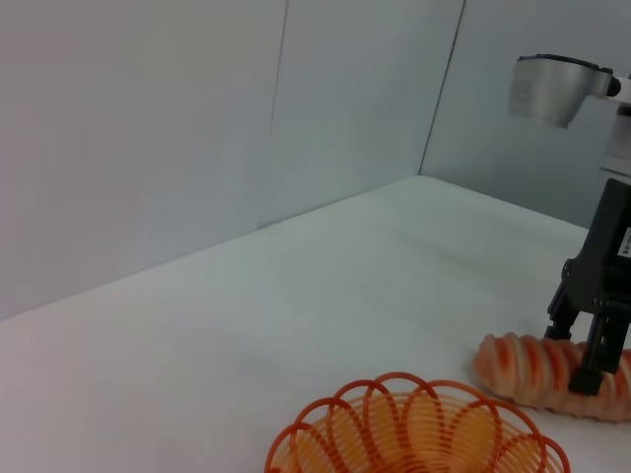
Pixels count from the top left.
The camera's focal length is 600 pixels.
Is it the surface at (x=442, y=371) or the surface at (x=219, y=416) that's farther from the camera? The more distant is the surface at (x=442, y=371).
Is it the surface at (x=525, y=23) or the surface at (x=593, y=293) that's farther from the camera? The more distant is the surface at (x=525, y=23).
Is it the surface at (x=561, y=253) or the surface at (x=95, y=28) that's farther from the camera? The more distant is the surface at (x=561, y=253).
